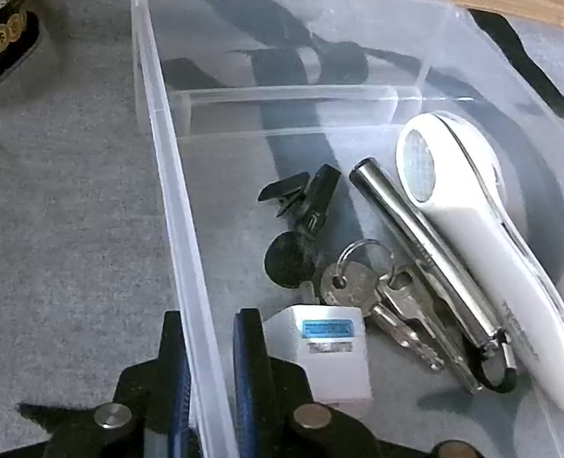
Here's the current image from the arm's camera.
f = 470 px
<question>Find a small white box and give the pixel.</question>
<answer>(x=329, y=348)</answer>
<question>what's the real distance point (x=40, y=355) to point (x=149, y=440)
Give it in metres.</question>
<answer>approximately 0.100 m</answer>
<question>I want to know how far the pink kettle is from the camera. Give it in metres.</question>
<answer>I can't answer that: there isn't a pink kettle in the photo.</answer>
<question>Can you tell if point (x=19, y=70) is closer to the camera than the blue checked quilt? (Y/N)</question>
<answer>I'd need a view that shows the blue checked quilt, and this one doesn't.</answer>
